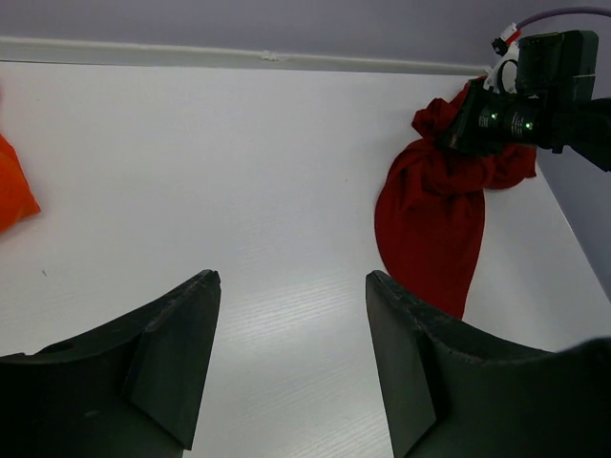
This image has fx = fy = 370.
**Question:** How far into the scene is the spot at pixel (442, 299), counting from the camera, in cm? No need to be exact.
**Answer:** about 51 centimetres

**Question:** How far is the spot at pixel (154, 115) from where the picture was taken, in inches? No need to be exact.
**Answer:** about 18 inches

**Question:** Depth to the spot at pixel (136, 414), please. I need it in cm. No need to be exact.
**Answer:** about 8 centimetres

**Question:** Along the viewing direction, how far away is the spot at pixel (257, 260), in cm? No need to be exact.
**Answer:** about 43 centimetres

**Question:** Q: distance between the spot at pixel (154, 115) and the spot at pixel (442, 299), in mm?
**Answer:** about 440 millimetres

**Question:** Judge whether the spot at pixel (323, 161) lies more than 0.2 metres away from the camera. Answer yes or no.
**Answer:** yes

